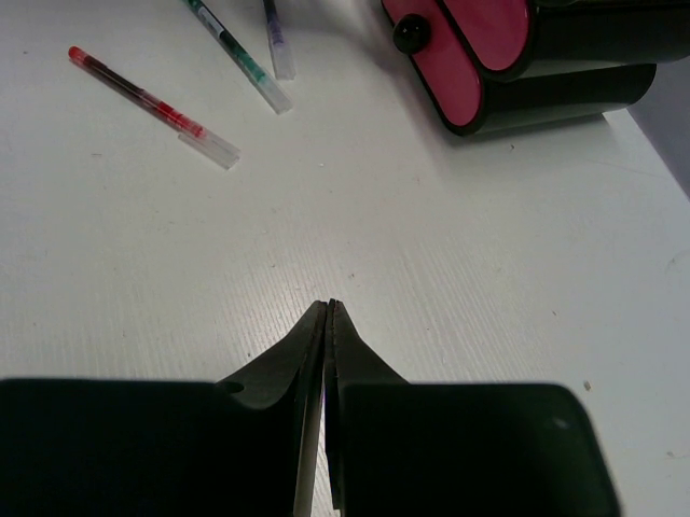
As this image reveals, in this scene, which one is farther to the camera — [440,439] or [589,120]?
[589,120]

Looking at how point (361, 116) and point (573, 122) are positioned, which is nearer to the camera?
point (361, 116)

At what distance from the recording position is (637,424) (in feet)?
0.979

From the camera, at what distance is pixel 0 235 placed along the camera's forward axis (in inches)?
9.65

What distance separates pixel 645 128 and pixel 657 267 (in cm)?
16.5

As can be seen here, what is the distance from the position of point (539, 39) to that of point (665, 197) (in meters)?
0.244

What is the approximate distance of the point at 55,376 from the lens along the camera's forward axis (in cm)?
22.5

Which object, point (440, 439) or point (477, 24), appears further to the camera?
point (477, 24)

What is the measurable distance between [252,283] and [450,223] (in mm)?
157

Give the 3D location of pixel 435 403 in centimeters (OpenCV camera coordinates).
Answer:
(0.7, 1.1, 3.3)

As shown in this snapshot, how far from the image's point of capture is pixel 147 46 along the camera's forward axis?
321mm

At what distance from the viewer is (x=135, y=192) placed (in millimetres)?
274

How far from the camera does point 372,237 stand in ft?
0.997

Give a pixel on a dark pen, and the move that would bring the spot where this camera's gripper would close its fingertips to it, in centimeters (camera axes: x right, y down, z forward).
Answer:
(278, 37), offset (-4.9, -20.5, 19.8)

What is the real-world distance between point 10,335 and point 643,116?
1.879ft

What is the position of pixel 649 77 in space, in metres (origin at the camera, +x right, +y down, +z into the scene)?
(0.272, -0.168, 0.373)

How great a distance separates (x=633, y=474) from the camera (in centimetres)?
28.3

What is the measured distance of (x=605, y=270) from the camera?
346 millimetres
